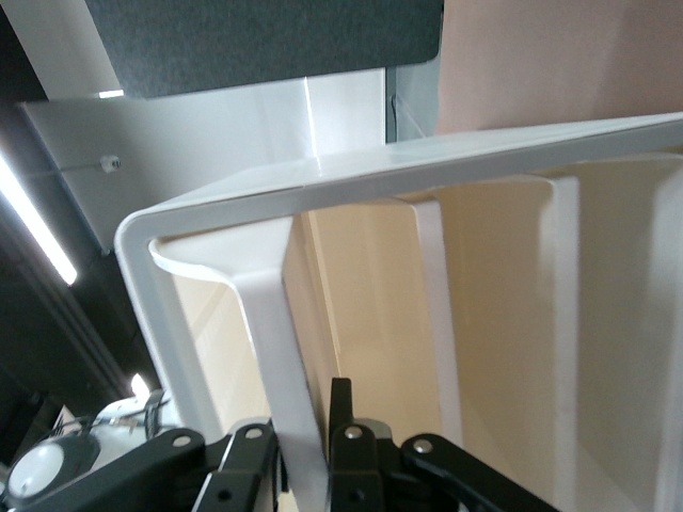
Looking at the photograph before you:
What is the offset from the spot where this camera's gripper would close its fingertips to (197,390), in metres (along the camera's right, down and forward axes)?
(-0.062, 0.002, 0.038)

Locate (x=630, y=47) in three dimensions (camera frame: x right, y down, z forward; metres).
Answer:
(0.182, -0.136, 0.262)

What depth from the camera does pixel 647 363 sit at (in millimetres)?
246

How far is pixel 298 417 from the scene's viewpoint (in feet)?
0.387

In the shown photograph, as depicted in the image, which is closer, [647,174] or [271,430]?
[271,430]

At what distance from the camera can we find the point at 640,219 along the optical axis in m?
0.221

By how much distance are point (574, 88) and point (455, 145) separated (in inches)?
5.85

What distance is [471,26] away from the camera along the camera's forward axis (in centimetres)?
48.5

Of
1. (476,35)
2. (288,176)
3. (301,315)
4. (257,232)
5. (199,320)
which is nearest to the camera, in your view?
(301,315)

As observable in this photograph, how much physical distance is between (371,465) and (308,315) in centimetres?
6.4

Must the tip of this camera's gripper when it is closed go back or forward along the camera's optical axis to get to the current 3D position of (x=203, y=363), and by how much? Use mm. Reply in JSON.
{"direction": "forward", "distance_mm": 44}

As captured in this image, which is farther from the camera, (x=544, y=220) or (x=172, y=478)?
(x=544, y=220)

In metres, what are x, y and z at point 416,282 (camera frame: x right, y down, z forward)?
(0.037, 0.011, 0.212)

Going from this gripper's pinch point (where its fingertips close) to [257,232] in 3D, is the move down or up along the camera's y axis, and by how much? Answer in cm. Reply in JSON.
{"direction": "up", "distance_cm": 7.3}

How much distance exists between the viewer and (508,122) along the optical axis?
0.430m

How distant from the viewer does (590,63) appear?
298 millimetres

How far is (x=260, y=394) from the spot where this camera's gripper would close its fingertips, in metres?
0.097

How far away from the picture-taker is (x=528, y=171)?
0.601ft

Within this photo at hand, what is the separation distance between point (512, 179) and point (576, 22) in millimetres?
199

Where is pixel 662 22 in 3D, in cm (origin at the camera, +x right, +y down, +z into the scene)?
(18.3, -13.7, 23.8)

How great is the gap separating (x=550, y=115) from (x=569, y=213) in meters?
0.199

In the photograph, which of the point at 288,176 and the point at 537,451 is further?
the point at 537,451

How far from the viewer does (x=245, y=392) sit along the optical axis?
244mm

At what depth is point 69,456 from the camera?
429 mm

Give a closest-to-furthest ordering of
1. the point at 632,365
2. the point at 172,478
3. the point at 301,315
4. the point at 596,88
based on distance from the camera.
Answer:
the point at 172,478 → the point at 301,315 → the point at 632,365 → the point at 596,88

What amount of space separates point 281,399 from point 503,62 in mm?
431

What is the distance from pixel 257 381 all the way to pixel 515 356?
16.9cm
